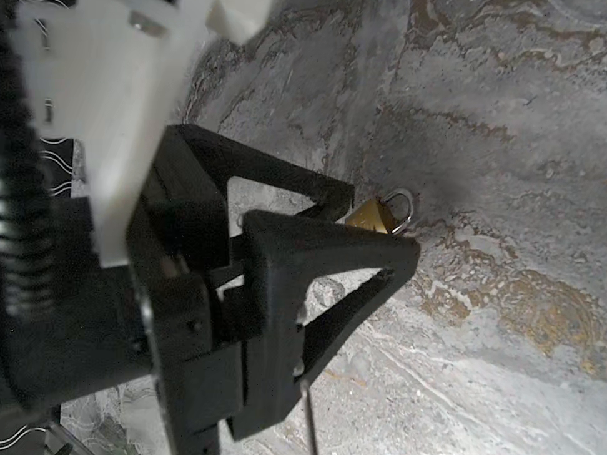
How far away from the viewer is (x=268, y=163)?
17.4 centimetres

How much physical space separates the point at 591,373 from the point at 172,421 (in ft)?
0.478

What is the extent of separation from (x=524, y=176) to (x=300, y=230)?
109 mm

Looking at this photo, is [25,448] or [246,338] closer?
[246,338]

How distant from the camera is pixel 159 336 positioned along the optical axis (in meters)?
0.094

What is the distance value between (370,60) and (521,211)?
4.79 inches

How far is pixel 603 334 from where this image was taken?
0.474 ft

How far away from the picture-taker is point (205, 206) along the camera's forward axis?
0.119 meters

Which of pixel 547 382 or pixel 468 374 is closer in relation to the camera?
pixel 547 382

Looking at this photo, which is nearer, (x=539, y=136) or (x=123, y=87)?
(x=123, y=87)

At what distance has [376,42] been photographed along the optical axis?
0.242 metres

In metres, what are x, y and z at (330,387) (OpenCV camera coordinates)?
(0.016, 0.089, 0.240)

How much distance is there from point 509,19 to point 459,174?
65 millimetres

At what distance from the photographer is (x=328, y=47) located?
10.68 inches

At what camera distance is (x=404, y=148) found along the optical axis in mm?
219

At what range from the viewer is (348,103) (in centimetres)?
25.4

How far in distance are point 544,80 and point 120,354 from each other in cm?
18.3

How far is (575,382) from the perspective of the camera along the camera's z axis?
149 mm

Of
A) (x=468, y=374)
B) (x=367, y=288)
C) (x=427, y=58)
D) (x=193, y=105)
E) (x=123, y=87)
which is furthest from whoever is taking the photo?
(x=193, y=105)

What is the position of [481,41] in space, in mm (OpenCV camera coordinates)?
(82, -79, 195)

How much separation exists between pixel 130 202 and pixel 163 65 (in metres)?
0.032

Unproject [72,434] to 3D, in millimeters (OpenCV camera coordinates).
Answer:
(-324, 275, 586)

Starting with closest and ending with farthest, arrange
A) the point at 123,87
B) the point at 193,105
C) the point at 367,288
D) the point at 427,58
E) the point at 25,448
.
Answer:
1. the point at 123,87
2. the point at 367,288
3. the point at 427,58
4. the point at 193,105
5. the point at 25,448
